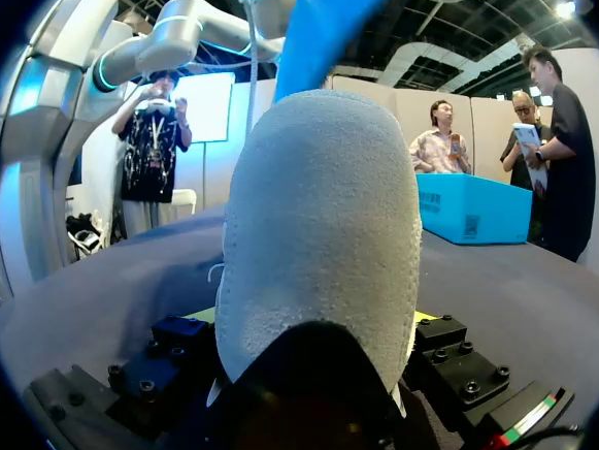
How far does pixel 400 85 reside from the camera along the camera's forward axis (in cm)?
414.8

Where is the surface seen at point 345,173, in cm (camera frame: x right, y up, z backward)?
(1.3, 1.4, -5.8)

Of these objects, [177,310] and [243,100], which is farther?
[243,100]

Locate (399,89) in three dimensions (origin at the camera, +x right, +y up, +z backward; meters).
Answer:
(0.959, 1.336, -1.656)

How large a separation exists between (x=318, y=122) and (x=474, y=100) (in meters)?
2.428

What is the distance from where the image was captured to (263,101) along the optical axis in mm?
1779

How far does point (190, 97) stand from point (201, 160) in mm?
610

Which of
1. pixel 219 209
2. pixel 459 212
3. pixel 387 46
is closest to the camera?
pixel 459 212

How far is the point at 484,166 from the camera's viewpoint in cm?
146.3

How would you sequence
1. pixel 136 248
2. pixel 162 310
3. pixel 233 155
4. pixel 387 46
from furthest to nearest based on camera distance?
pixel 387 46 > pixel 233 155 > pixel 136 248 > pixel 162 310

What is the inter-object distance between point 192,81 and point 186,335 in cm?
215.4

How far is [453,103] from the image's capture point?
4.771ft

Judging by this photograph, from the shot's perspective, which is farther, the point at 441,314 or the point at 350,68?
the point at 350,68

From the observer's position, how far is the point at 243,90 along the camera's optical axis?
1740 mm

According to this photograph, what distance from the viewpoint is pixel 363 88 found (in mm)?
1681

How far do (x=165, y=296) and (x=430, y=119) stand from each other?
220.8 cm

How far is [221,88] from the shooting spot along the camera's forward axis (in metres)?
1.543

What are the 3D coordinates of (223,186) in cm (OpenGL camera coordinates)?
(-64.8, 32.7, -174.2)

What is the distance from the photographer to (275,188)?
0.198 feet

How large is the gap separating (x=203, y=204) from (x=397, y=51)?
180.68 inches

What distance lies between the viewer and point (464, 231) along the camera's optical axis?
1.116ft

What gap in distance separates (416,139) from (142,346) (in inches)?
79.55
